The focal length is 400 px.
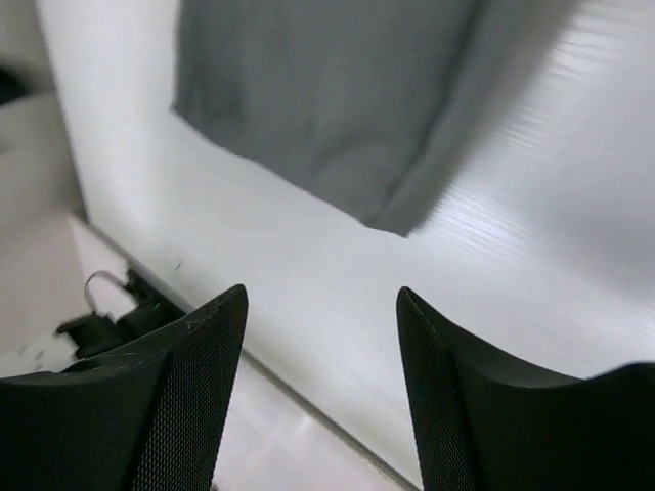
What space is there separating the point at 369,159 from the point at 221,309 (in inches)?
6.51

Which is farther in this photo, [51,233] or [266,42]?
[51,233]

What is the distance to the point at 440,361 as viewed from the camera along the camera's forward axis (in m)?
0.08

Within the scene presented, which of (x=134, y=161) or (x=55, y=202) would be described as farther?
(x=55, y=202)

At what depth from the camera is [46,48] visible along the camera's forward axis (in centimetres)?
59.1

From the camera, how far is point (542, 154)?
225mm

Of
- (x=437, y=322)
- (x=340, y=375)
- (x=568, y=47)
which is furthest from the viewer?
(x=340, y=375)

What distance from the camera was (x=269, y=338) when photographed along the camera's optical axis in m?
0.49

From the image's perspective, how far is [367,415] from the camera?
0.43 m

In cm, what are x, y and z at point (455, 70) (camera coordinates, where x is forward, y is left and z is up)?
(20.8, -6.2, 9.0)

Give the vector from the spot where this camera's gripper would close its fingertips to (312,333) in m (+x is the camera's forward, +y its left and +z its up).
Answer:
(0.280, 0.020, -0.079)

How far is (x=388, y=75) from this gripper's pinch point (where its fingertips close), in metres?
0.14

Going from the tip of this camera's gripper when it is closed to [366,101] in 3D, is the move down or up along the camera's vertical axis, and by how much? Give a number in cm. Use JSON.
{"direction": "up", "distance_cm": 10.0}

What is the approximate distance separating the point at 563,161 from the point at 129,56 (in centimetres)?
44.0

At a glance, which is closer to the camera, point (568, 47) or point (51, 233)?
point (568, 47)

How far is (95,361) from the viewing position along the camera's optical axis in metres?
0.08

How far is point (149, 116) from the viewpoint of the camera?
45.4 cm

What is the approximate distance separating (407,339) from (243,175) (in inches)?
12.18

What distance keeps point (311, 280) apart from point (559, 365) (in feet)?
0.72

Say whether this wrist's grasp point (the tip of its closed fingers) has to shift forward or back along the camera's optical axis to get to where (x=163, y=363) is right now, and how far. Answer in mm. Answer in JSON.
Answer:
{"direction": "back", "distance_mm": 69}

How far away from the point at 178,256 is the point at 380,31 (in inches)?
17.03

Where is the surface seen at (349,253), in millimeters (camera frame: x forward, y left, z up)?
(348, -11, -9)

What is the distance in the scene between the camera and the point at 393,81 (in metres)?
0.22

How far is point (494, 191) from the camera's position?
0.822 ft

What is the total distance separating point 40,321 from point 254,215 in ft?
2.19

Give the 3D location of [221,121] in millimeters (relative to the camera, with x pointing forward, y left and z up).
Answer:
(321, 92, 97)

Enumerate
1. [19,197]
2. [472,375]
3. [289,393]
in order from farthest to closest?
[19,197]
[289,393]
[472,375]
